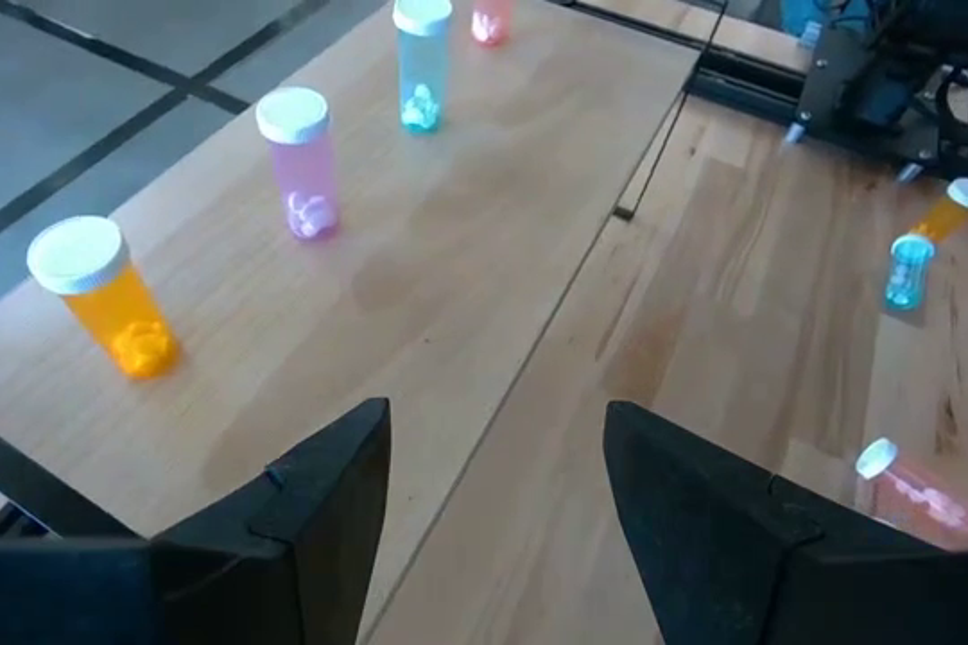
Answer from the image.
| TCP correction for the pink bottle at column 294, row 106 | 0.070 m left; 0.059 m up |
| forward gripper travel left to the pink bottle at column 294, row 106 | 0.134 m |
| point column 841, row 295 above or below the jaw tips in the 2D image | above |
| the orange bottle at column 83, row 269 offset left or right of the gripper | 0.119 m left |
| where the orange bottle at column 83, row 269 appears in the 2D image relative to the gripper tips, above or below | above |
